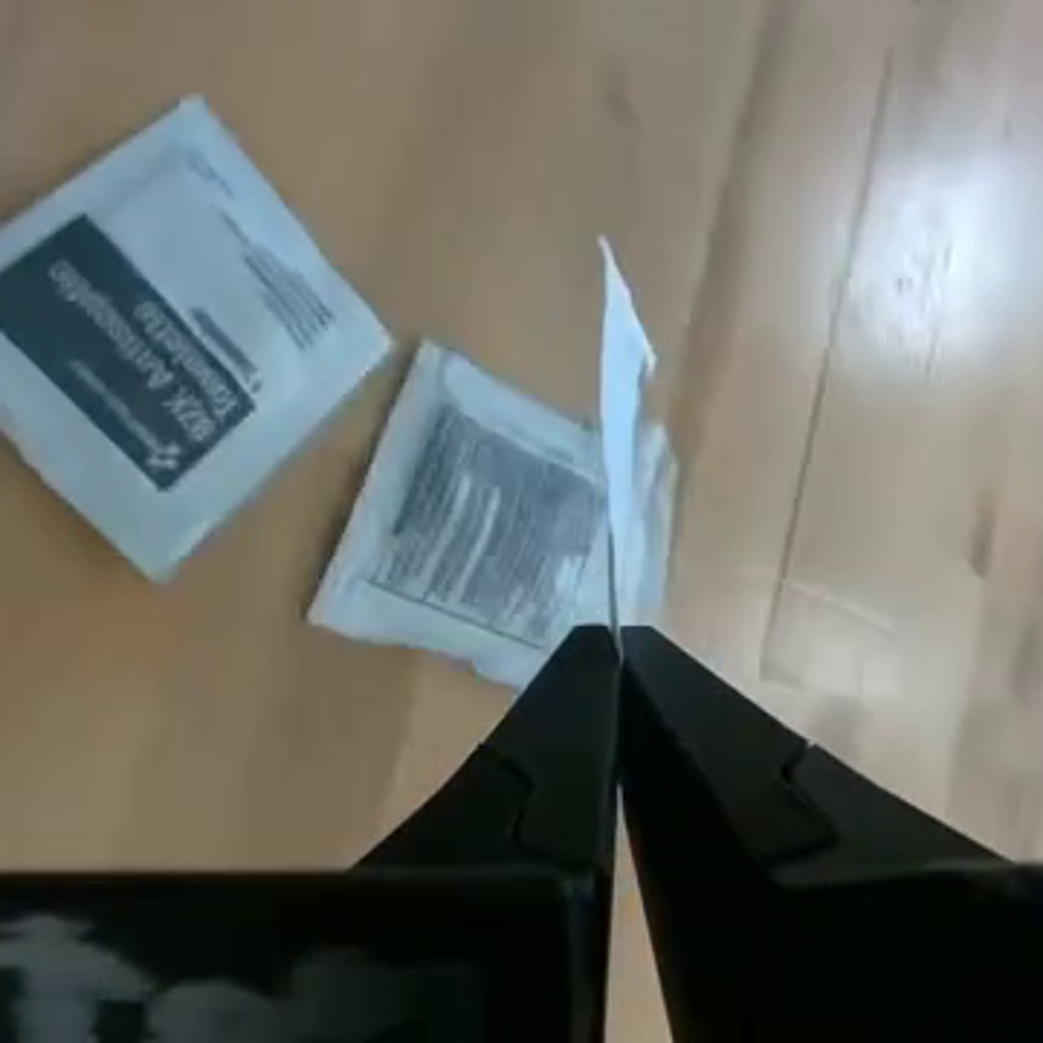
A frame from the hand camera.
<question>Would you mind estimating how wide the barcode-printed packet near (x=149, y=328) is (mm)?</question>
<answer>Approximately 55 mm.</answer>
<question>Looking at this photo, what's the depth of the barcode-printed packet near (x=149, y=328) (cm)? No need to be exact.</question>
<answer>I'd estimate 14 cm.</answer>
